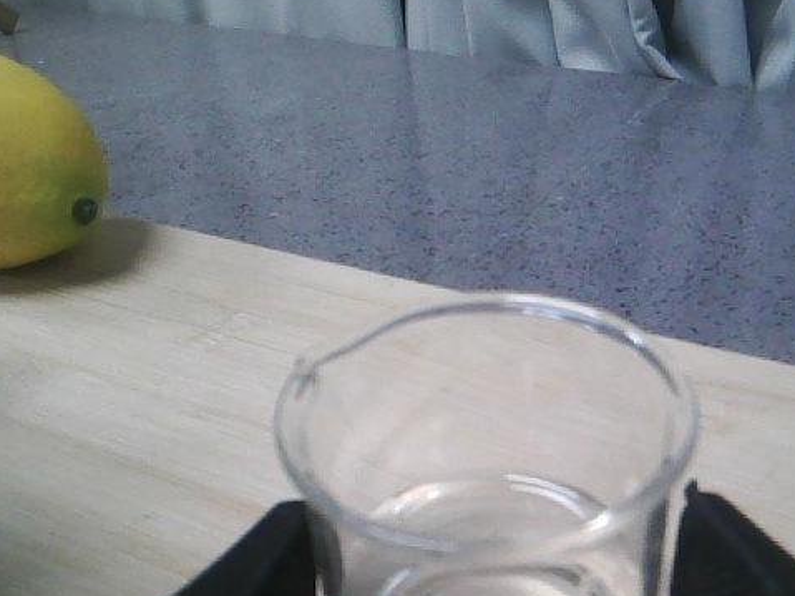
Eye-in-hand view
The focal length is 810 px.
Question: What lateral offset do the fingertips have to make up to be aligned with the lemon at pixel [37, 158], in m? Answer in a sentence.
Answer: To line the gripper up with the lemon at pixel [37, 158], it needs to move 0.128 meters to the left.

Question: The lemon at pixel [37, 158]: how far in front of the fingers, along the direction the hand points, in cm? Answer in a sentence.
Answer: Projected onto the approach axis, the distance from the fingertips to the lemon at pixel [37, 158] comes to 13.3 centimeters.

